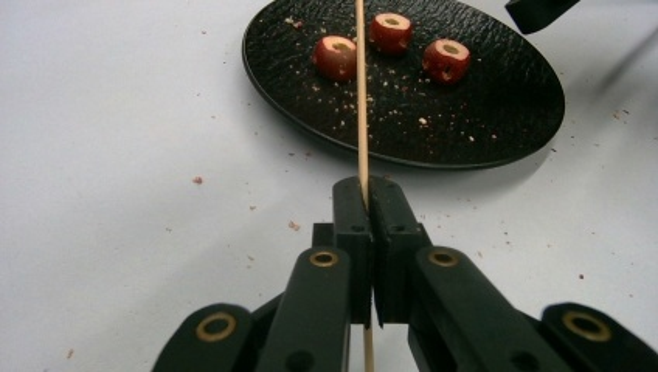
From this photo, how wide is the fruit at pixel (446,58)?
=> It's about 2.9 cm across.
